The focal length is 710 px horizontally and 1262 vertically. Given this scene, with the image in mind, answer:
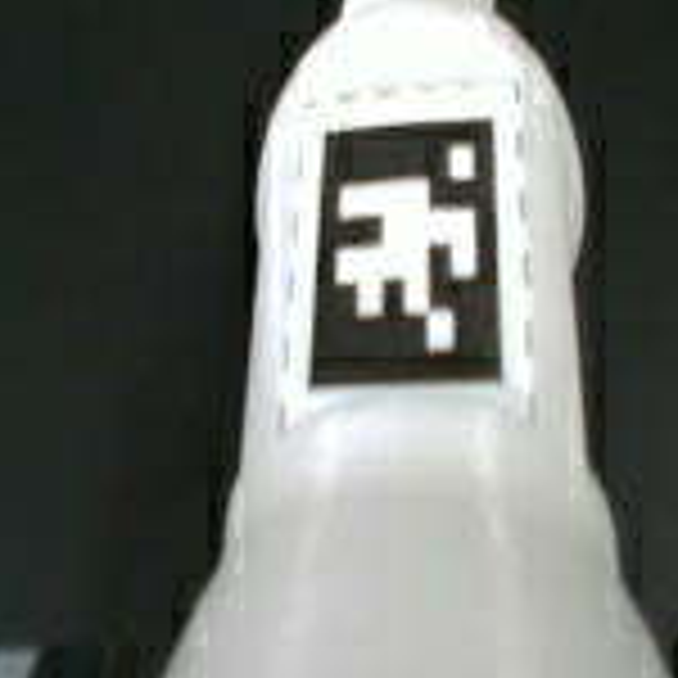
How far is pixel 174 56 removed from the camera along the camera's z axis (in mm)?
149

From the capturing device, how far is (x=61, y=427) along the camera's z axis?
13.2 centimetres

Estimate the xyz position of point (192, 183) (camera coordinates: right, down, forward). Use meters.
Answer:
(-0.029, -0.017, 0.143)

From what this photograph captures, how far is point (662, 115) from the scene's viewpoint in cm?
14.4

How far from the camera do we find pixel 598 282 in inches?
5.39

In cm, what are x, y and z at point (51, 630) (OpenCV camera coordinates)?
(-4.9, 2.8, 12.5)

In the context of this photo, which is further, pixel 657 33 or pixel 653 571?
pixel 657 33

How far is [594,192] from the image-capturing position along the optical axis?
0.141m

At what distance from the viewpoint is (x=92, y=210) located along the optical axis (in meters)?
0.142

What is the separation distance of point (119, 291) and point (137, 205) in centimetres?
1.1

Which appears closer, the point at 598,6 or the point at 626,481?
the point at 626,481

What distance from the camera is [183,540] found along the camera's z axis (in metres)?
0.128

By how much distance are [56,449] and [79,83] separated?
44 millimetres

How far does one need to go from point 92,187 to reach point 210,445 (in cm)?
3.9

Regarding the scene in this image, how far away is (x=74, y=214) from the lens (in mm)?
141

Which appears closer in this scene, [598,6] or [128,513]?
[128,513]

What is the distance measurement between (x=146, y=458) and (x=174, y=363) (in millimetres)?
11

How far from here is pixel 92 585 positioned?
12.7 centimetres

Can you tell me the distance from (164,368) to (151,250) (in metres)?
0.014

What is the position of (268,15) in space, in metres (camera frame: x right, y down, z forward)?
(-0.015, -0.038, 0.151)
